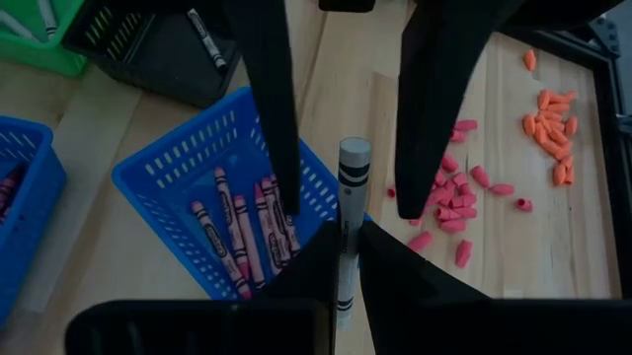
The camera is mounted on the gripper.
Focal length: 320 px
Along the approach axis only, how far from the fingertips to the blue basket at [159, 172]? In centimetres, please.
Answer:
Close to 12.0 cm.
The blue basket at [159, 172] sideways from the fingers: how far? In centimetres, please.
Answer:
I'd say 12.5 cm to the left.
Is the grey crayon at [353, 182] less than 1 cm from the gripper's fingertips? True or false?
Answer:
false
